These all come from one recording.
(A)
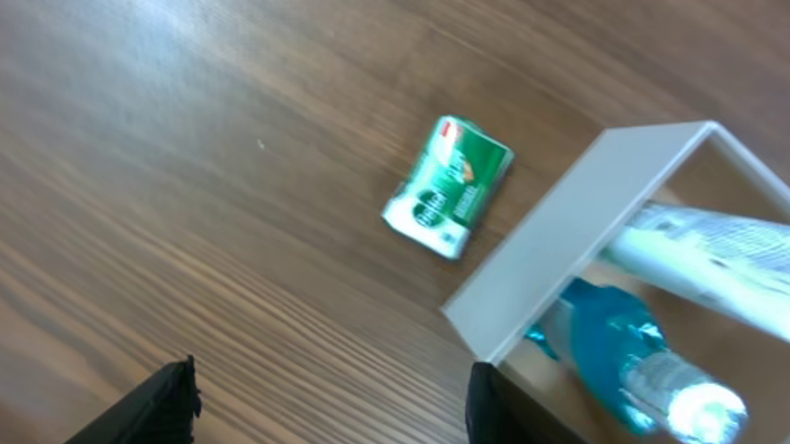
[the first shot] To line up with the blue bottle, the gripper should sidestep right.
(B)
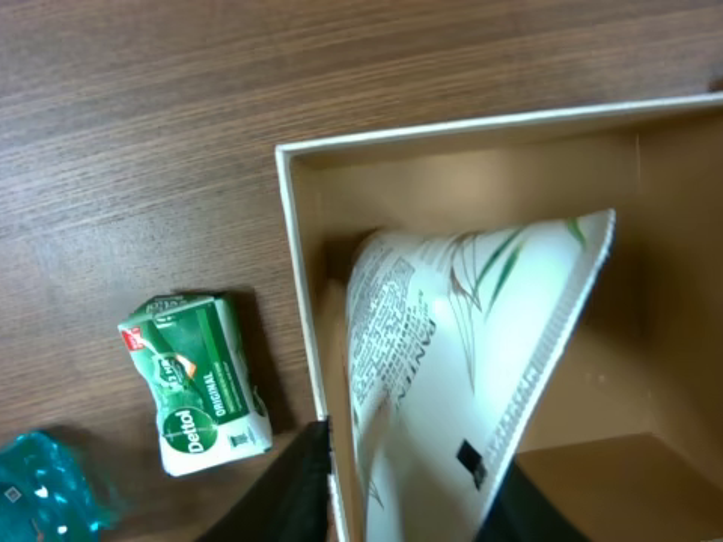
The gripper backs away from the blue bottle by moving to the right.
